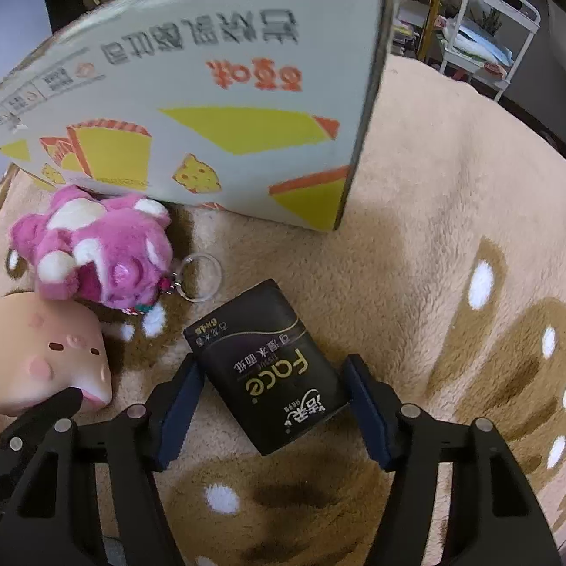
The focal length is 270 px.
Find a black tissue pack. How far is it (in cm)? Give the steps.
Location: (258, 354)
Edge pixels: (221, 396), (310, 337)
Apparent size = √((310 − 221)² + (396 − 337)²) = 107 px
Real size ≈ 4.3 cm
Distance from the camera = focal length × real size ÷ apparent size = 270 × 4.3 ÷ 107 = 10.9 cm
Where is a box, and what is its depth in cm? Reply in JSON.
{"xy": [239, 107], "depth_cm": 6.4}
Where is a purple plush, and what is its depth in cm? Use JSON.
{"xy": [106, 252], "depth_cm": 9.4}
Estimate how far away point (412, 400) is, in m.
0.110
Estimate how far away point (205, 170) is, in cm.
9.9
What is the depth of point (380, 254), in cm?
12.6
